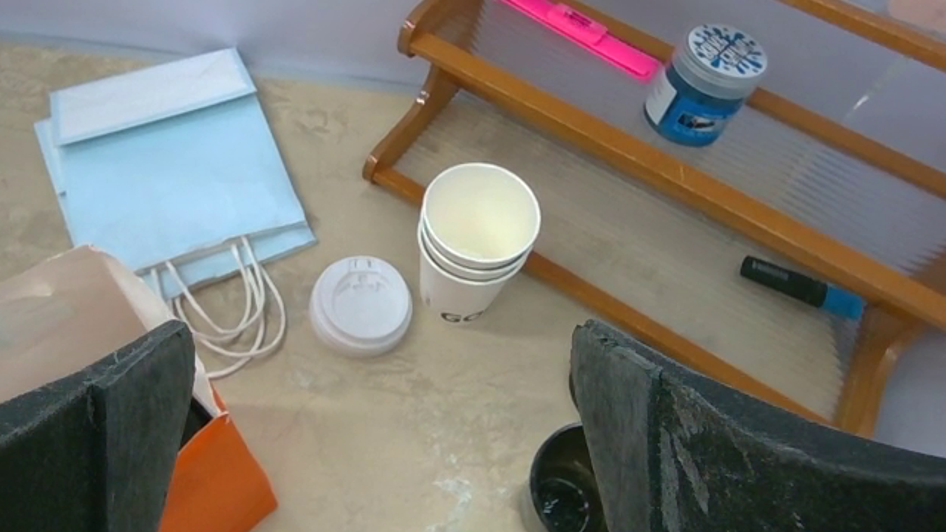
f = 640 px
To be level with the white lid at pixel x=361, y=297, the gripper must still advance 248mm.
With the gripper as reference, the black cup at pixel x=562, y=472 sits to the right.
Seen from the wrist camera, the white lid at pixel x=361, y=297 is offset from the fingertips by 22mm left.
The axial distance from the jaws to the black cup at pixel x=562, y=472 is 92mm.
